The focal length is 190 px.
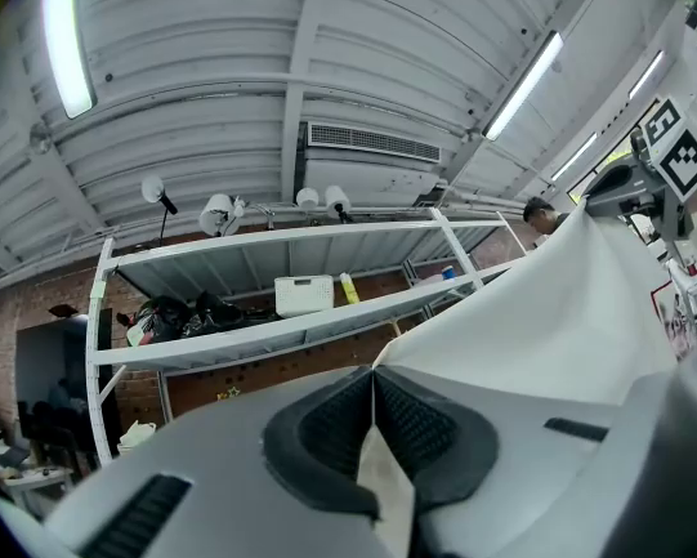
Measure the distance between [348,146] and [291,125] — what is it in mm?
422

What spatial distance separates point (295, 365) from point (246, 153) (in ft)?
5.345

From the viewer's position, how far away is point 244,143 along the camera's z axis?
1.243m

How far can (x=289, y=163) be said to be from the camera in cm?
134.9

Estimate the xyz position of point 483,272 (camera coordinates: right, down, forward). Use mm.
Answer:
(890, -38, 1108)

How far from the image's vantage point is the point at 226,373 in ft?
3.521

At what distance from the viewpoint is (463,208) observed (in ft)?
7.239

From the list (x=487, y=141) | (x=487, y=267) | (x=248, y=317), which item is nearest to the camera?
(x=248, y=317)

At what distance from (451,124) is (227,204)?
81.27 inches

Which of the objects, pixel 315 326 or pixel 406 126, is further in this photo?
pixel 406 126

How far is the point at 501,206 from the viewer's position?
2553 mm

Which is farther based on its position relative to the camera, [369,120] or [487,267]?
[487,267]

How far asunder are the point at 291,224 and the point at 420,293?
132.7 cm

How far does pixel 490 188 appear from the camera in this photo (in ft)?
8.619

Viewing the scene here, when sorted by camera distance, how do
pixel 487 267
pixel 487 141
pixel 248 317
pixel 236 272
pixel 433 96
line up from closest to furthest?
pixel 248 317 → pixel 236 272 → pixel 433 96 → pixel 487 141 → pixel 487 267

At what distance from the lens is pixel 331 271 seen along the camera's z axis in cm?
139.3

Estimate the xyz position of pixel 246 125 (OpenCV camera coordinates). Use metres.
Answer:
(-0.772, -1.105, 1.126)

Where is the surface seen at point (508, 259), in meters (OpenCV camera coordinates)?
(1.626, -0.191, 1.606)

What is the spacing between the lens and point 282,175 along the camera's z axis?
143.9 centimetres

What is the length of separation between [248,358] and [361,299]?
902 millimetres

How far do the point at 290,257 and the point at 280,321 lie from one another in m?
0.451

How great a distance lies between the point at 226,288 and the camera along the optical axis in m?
1.120

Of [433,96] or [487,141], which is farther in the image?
[487,141]
